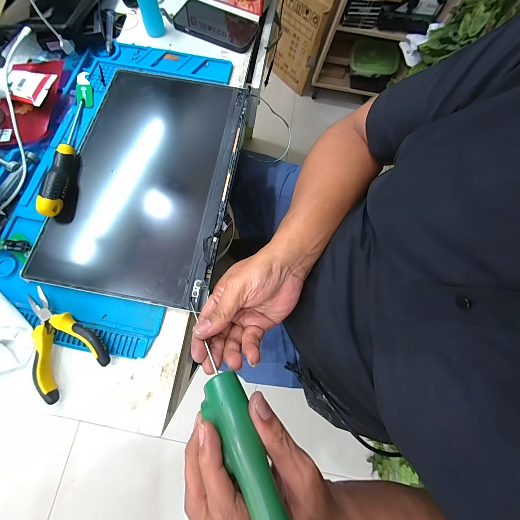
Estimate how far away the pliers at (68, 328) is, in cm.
27.4
